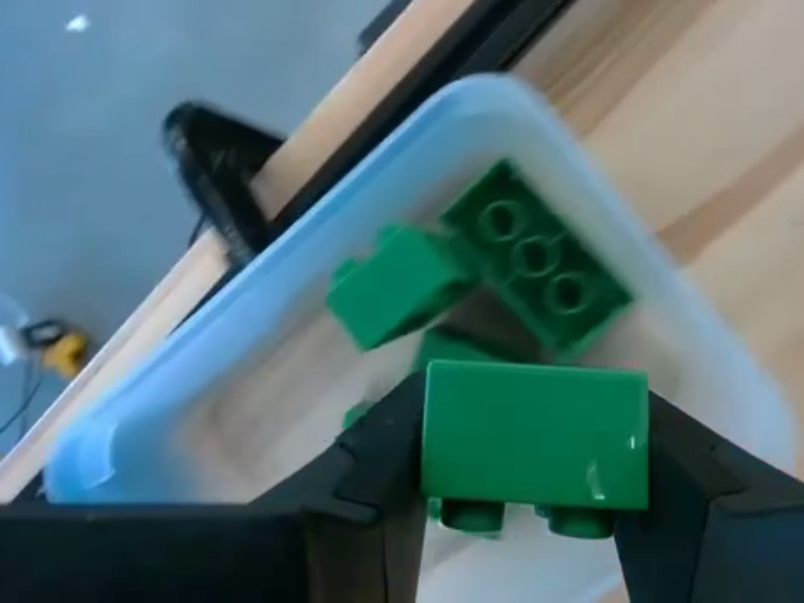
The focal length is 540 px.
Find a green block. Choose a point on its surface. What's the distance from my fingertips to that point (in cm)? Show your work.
Where the fingertips would meet: at (514, 401), depth ≈ 11.0 cm
Green block: at (551, 282), depth ≈ 17.8 cm
Forward = object depth − fingertip depth = 17.8 − 11.0 = 6.8 cm
Right of the fingertips ≈ 1.9 cm
Down from the fingertips ≈ -2.7 cm
Distance = √(forward² + right² + down²) = √(6.8² + 1.9² + (-2.7)²) = 7.6 cm
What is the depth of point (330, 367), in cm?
21.6
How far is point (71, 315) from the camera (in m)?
1.262
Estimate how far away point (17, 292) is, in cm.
128.7
